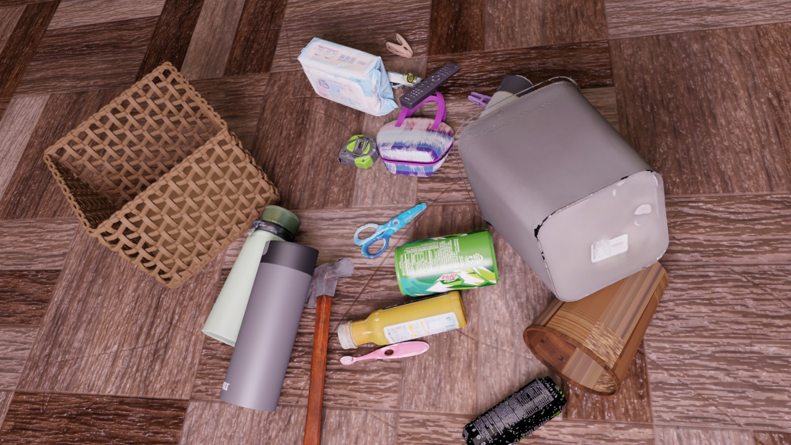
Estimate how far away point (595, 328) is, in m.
0.676
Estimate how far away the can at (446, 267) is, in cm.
84.3
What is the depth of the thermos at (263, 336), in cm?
84.1
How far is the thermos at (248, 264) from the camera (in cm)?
91.3
